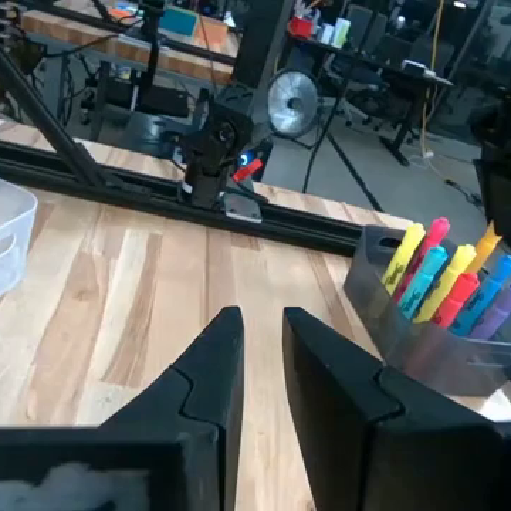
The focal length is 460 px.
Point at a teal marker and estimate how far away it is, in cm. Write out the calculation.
Pixel: (435, 260)
Opposite edges: (403, 314), (442, 248)
Size in pixels = √((442 − 403)² + (314 − 248)²) = 77 px
Real size ≈ 7.8 cm
Distance from the camera = focal length × real size / size in pixels = 460 × 7.8 / 77 = 46.6 cm
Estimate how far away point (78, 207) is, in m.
0.561
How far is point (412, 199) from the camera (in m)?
3.581
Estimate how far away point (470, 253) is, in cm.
46.6
